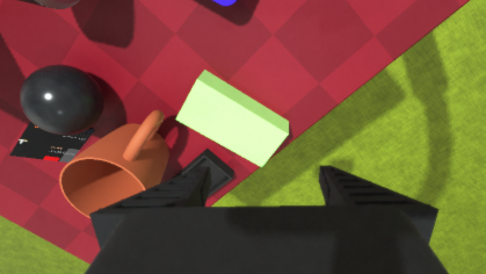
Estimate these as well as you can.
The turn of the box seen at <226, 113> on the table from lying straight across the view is 30°.
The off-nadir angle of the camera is 31°.
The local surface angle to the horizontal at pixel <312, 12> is 0°.
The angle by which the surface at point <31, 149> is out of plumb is 53°.
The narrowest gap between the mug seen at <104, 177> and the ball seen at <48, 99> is 12 millimeters.
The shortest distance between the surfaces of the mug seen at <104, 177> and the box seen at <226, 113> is 9 millimeters.
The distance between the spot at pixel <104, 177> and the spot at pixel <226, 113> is 142 millimeters.
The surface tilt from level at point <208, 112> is 0°.
